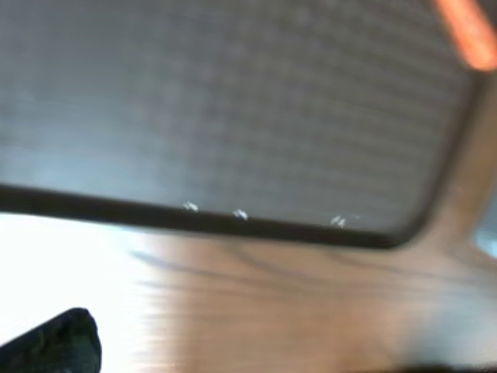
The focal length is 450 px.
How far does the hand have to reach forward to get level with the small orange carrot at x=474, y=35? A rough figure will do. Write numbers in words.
Two hundred ninety-four millimetres.

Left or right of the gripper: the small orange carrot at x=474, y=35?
Right.

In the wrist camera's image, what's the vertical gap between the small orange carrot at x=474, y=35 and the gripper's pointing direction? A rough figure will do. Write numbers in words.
Fourteen millimetres up.

